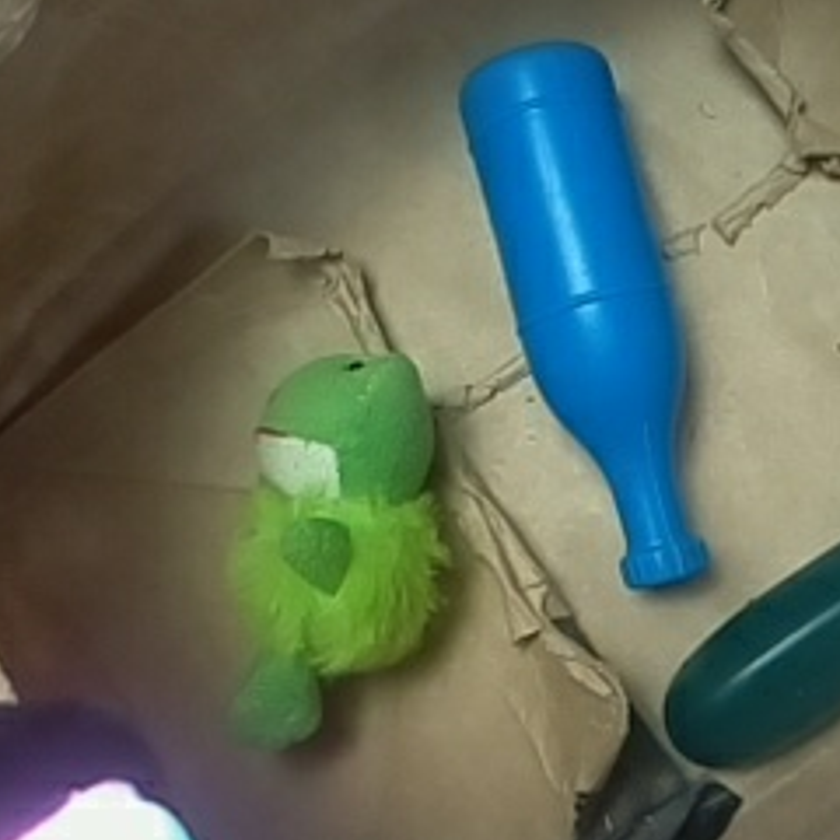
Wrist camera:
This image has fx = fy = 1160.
teleop here, will the blue plastic bottle-shaped pin located at (586, 295) fit between the pads at 20mm open?
Answer:
No
Checking: how far is the green animal located at (348, 544) from my camera right now? Give it in mm. Roughly is fine.
Answer:
215mm
What would a ruler say the blue plastic bottle-shaped pin located at (586, 295) is, lengthwise? Give it in mm. Roughly is fine.
Answer:
112mm
distance the blue plastic bottle-shaped pin located at (586, 295) and the green animal located at (348, 544)
Give it in mm. Roughly is fine.
Answer:
66mm
Along the viewing direction, how far away is the dark green capsule located at (831, 631)? Give it in mm. Roughly is fine.
Answer:
221mm
